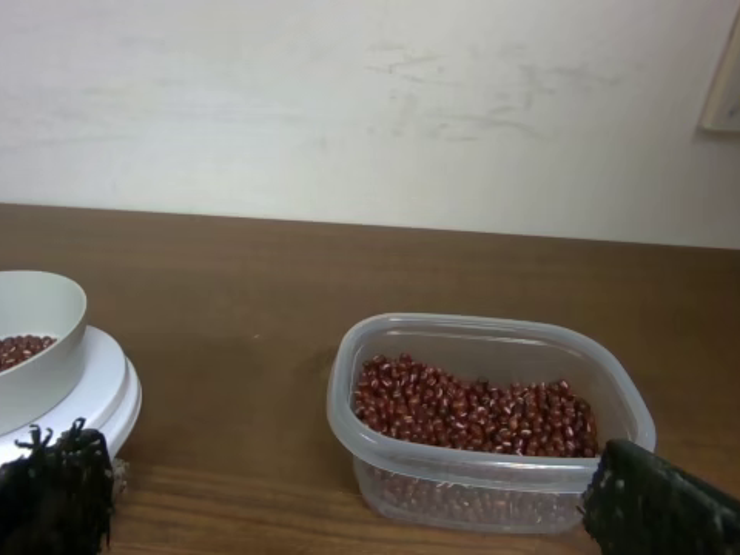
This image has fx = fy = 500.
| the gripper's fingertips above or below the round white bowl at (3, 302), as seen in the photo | below |
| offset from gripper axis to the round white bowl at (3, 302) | 9 inches left and 3 inches down |
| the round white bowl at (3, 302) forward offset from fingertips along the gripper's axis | 8 inches |
